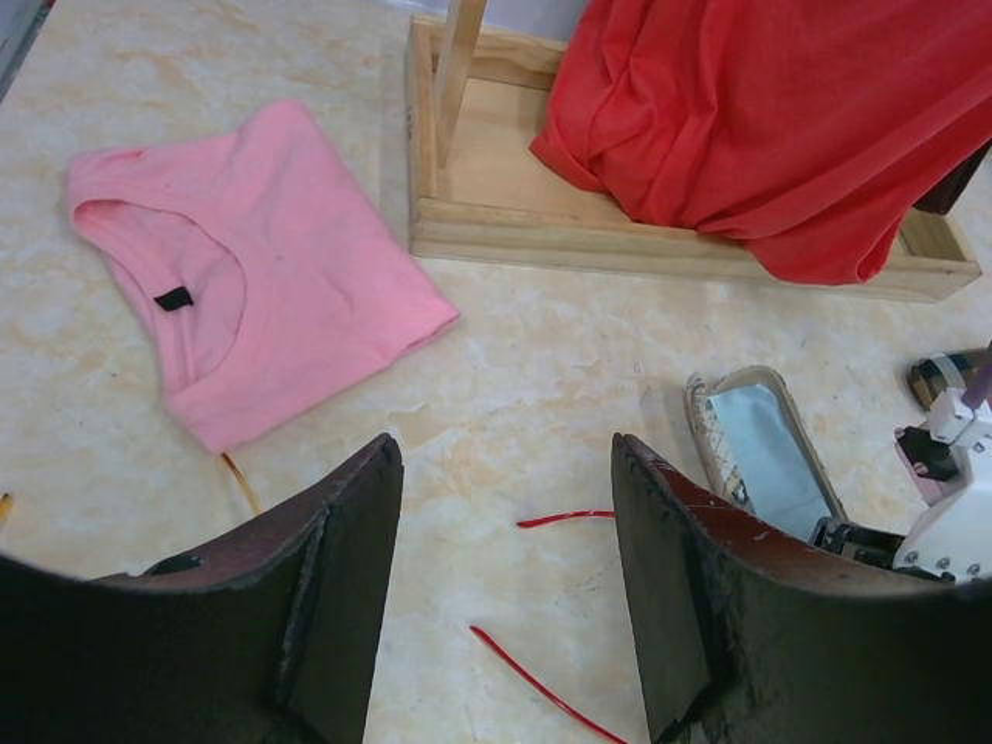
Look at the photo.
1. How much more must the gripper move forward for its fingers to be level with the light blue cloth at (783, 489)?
14.5cm
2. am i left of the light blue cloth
yes
